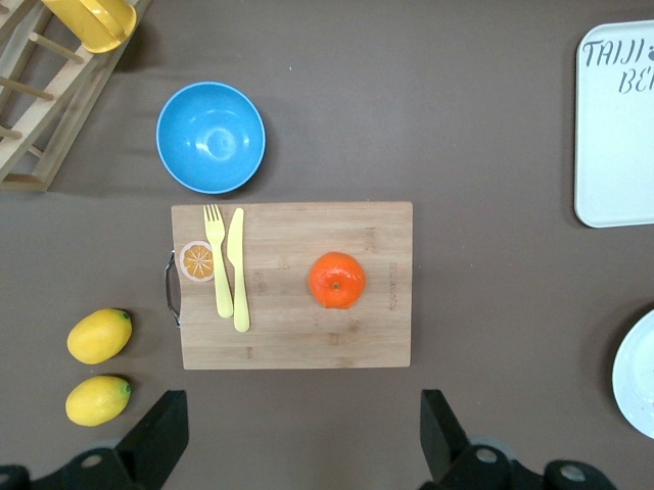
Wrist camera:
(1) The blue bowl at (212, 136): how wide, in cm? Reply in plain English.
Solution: The physical width of the blue bowl at (212, 136) comes out to 13.3 cm.
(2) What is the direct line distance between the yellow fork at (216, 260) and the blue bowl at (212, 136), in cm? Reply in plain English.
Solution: As the crow flies, the yellow fork at (216, 260) to the blue bowl at (212, 136) is 16.6 cm.
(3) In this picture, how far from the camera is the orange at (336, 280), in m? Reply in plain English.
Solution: The orange at (336, 280) has a depth from the camera of 0.492 m.
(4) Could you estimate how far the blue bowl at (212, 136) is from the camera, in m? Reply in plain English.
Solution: The blue bowl at (212, 136) lies at roughly 0.522 m from the camera.
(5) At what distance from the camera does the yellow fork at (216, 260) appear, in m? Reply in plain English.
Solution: The distance between the lens and the yellow fork at (216, 260) is 0.539 m.
